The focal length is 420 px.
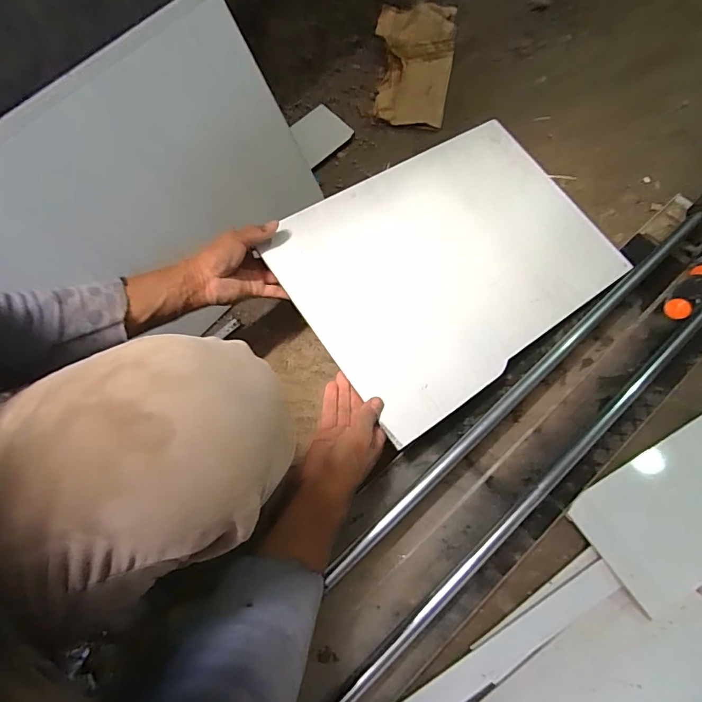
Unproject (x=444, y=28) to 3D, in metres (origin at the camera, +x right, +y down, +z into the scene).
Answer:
(0.214, -0.733, 0.961)

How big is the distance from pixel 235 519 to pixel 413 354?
0.41 metres

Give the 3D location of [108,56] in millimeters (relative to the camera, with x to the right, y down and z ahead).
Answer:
(-305, -371, 531)

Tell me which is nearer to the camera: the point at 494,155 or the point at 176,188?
the point at 176,188

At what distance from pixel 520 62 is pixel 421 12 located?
0.814 feet

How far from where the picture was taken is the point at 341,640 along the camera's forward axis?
0.52 m

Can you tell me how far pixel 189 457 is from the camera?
7.71 inches

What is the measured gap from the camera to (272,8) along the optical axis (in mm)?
708

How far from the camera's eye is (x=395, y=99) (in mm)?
882

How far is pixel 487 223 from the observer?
0.68 meters

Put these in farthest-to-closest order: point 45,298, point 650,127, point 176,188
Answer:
point 650,127 > point 176,188 > point 45,298

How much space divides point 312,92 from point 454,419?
72.5 cm

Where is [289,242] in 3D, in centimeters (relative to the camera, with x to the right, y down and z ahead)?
(-8.9, -15.7, 61.1)

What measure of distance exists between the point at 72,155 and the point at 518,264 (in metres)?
0.64

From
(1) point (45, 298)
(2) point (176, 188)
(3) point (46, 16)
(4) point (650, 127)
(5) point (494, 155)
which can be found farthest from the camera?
(4) point (650, 127)

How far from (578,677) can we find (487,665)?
0.348 feet

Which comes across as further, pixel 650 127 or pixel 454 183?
pixel 650 127

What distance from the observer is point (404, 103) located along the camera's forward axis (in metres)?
0.88

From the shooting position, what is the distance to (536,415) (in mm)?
611

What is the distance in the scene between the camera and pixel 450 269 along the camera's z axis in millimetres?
645

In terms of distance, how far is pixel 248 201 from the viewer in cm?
68.9

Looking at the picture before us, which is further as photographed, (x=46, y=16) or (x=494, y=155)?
(x=494, y=155)

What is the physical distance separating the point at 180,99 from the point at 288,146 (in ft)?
0.57
